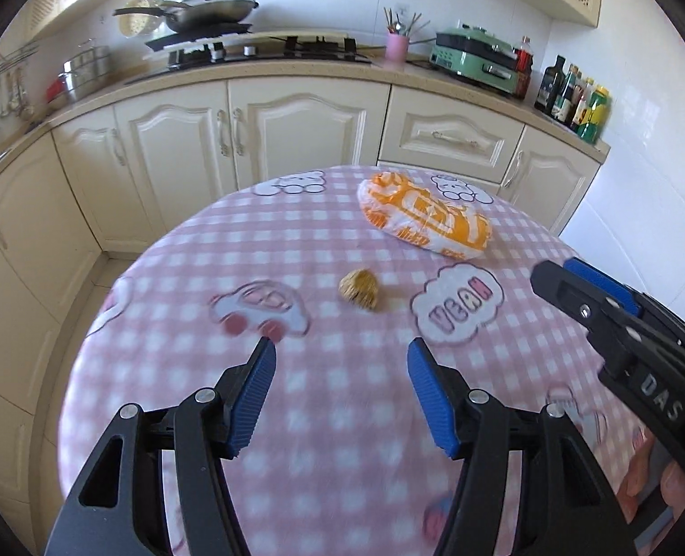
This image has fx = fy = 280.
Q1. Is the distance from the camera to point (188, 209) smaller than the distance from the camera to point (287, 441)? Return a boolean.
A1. false

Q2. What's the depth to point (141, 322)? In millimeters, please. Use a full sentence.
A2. From where the picture was taken, point (141, 322) is about 160 mm away.

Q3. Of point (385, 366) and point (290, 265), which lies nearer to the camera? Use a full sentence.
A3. Weighing point (385, 366) against point (290, 265) for camera distance, the nearer is point (385, 366).

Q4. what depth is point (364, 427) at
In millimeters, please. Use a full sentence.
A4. The picture puts point (364, 427) at a depth of 139 mm.

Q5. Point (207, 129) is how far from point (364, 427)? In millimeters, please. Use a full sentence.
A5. Point (364, 427) and point (207, 129) are 792 mm apart.

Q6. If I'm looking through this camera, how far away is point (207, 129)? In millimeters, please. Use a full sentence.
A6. In camera coordinates, point (207, 129) has a depth of 622 mm.

